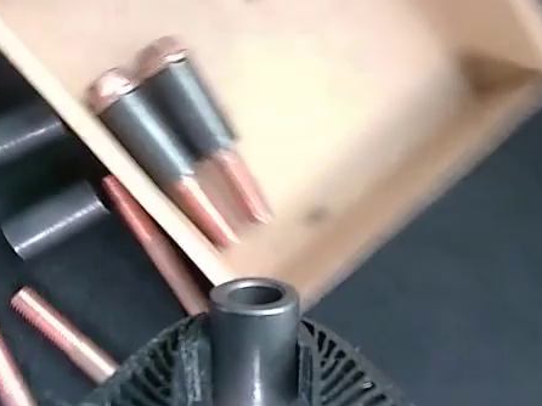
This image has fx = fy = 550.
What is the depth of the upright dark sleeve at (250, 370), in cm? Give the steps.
Real size ≈ 1.9 cm
Opposite edges: (213, 372), (298, 369)
Apparent size = √((298 − 213)² + (372 − 369)²) = 85 px
Depth = focal length × real size / apparent size = 550 × 1.9 / 85 = 12.3 cm
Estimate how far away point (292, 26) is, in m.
0.247
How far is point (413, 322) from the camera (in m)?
0.279
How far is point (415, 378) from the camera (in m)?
0.282
